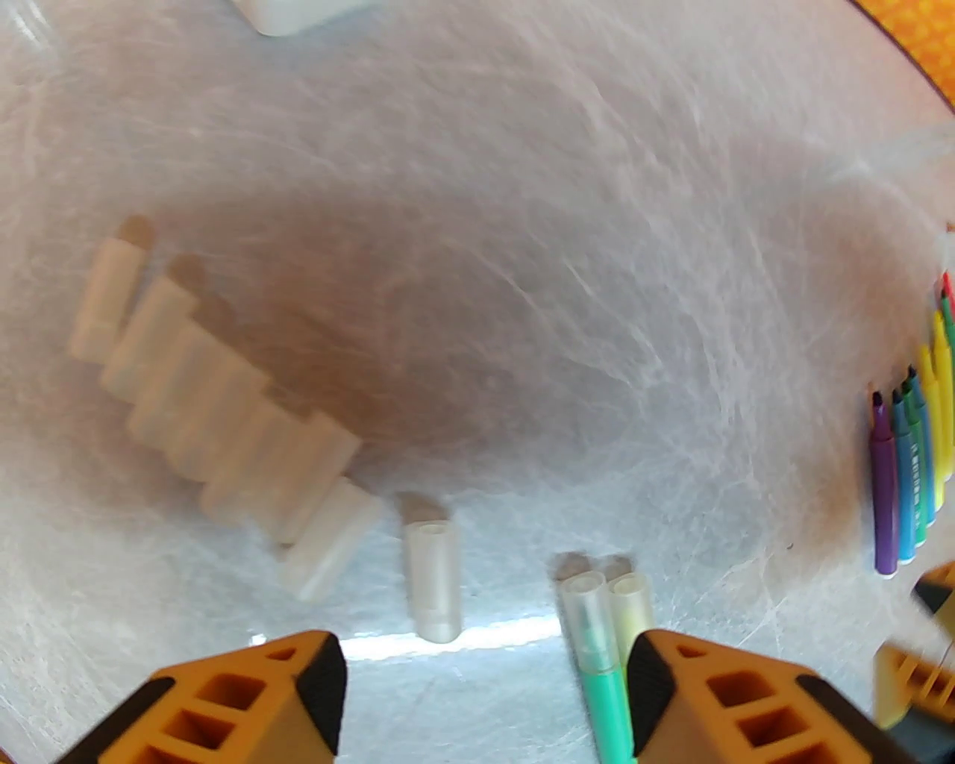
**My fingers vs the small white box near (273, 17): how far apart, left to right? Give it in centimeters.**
Left: 6 centimeters

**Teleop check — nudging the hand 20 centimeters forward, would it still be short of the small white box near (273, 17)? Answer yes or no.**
No

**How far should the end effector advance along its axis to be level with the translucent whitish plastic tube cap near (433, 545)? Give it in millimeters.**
48 millimeters

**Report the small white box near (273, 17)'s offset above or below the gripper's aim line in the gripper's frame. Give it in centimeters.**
Up: 14 centimeters

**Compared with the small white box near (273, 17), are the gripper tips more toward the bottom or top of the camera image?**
Bottom

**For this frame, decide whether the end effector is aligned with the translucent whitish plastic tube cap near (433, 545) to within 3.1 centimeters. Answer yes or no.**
Yes

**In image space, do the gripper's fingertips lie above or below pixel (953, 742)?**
Above

